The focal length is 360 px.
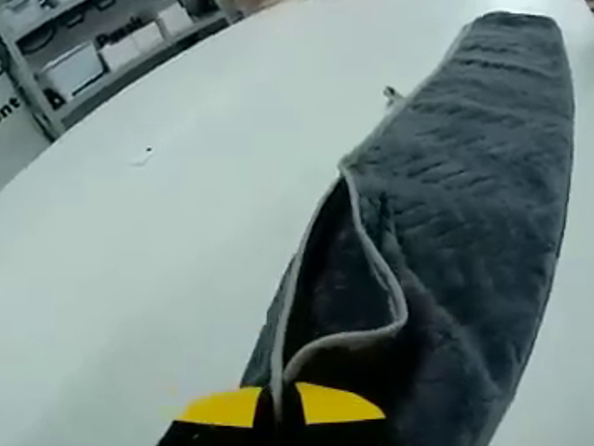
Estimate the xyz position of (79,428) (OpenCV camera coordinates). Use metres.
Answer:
(-0.144, 0.139, 0.176)

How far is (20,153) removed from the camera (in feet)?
6.299

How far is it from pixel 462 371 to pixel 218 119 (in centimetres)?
42.5

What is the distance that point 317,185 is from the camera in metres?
0.290

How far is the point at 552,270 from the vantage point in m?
0.166

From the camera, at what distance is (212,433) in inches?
3.00

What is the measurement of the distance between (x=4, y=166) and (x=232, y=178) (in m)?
2.514

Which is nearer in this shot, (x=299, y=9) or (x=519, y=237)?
(x=519, y=237)

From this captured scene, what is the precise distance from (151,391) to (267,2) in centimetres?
165.6

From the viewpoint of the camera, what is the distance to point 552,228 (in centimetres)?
18.1

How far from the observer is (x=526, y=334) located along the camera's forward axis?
143mm

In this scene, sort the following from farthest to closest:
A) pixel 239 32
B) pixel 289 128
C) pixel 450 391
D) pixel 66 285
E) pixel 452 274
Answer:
pixel 239 32 → pixel 289 128 → pixel 66 285 → pixel 452 274 → pixel 450 391

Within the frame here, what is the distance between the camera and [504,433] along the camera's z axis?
0.120m

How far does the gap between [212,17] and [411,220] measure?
2669 mm

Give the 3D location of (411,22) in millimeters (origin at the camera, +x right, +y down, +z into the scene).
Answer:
(229, -389, 586)

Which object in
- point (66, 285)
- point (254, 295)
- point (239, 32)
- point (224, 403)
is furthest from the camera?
point (239, 32)

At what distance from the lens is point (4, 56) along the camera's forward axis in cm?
157.8

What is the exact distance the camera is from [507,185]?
0.214 metres

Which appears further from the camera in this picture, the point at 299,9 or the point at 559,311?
the point at 299,9

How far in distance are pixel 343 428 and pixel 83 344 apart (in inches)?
9.52

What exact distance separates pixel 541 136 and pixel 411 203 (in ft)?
0.472

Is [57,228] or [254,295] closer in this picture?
[254,295]

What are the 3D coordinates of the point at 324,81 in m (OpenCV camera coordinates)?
(0.040, -0.193, 0.456)
